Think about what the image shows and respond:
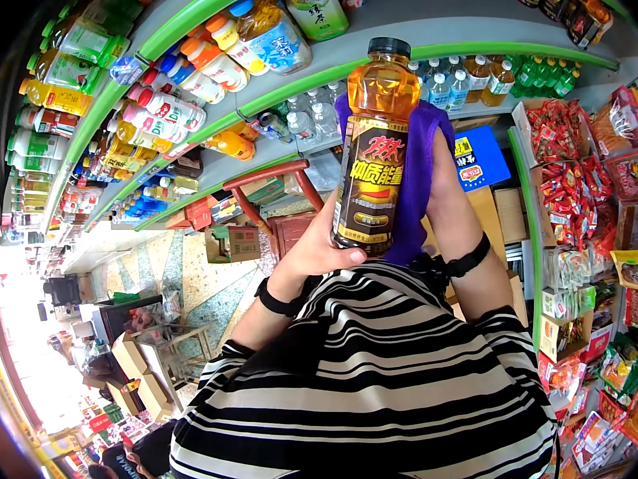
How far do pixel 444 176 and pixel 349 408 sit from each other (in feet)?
0.772

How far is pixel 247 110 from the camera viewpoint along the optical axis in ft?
1.649

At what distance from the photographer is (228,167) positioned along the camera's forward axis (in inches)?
36.13

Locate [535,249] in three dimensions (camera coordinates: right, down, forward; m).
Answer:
(0.756, 0.036, 0.607)

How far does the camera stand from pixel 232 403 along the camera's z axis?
0.197 meters

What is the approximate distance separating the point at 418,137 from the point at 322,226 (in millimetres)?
143

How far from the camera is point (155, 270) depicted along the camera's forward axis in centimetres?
180.5

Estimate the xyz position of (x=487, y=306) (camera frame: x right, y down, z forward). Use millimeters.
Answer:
(220, 89, 260)

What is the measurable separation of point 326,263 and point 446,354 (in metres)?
0.166

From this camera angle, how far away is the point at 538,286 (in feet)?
1.991

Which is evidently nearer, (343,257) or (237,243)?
(343,257)

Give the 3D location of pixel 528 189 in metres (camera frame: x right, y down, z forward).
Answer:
(0.717, -0.176, 0.603)

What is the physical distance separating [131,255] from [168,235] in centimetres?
72.1

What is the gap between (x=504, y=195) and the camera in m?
0.773

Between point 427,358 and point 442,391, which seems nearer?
point 442,391

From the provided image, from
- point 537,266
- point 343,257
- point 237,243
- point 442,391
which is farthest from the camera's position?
point 237,243

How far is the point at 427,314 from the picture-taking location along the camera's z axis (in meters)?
0.289

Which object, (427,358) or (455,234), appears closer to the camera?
(427,358)

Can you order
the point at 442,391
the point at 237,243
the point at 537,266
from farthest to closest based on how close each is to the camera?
the point at 237,243, the point at 537,266, the point at 442,391

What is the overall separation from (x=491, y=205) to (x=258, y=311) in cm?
95.3

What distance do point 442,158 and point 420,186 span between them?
37 mm

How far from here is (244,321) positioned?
0.348 m

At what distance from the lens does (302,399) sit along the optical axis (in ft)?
0.619
